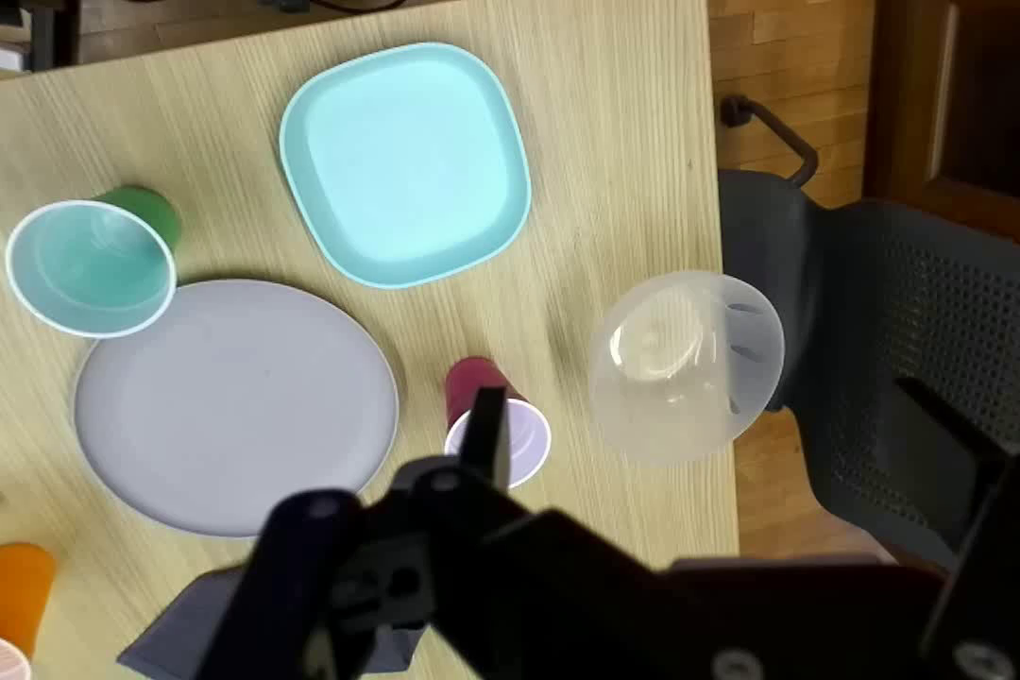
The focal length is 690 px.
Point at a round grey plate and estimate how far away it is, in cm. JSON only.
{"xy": [238, 416], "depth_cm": 63.4}
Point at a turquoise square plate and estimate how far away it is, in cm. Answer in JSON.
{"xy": [408, 169], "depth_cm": 58.9}
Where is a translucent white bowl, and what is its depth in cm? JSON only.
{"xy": [658, 416], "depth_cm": 75.7}
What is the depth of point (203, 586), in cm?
70.0
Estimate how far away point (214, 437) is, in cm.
63.6
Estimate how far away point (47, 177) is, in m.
0.517
